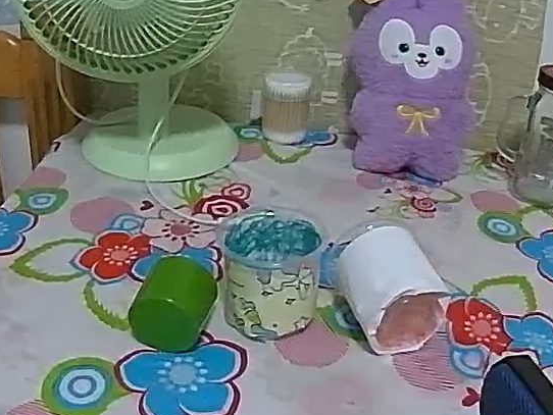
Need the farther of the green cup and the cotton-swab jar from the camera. cotton-swab jar
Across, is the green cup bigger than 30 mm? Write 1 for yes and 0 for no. 1
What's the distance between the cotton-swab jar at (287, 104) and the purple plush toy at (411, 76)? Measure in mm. 154
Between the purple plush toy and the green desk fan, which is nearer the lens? green desk fan
